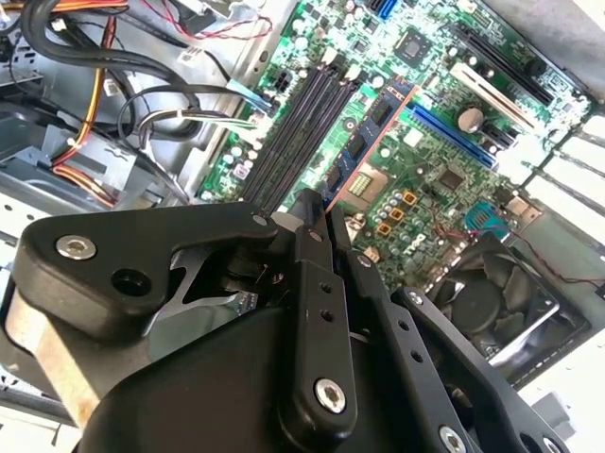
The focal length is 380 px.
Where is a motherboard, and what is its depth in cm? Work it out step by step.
Location: (433, 160)
Edge pixels: (268, 62), (513, 195)
Size in pixels = sqrt((513 - 268)**2 + (195 - 62)**2) = 279 px
Physical size ~ 23.6 cm
Depth = focal length * physical size / size in pixels = 380 * 23.6 / 279 = 32.1 cm
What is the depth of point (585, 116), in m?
0.31
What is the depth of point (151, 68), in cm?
24.9
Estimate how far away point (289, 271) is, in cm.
10.1
